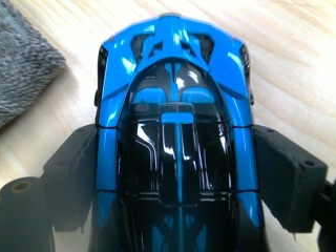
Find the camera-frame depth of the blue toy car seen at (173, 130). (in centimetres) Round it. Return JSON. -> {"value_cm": 7}
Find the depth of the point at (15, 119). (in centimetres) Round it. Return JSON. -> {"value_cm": 12}
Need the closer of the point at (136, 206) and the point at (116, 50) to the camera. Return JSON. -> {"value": "point at (136, 206)"}
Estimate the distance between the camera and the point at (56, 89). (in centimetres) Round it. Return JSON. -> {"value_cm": 12}
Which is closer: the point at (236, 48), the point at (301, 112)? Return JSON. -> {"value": "point at (236, 48)"}
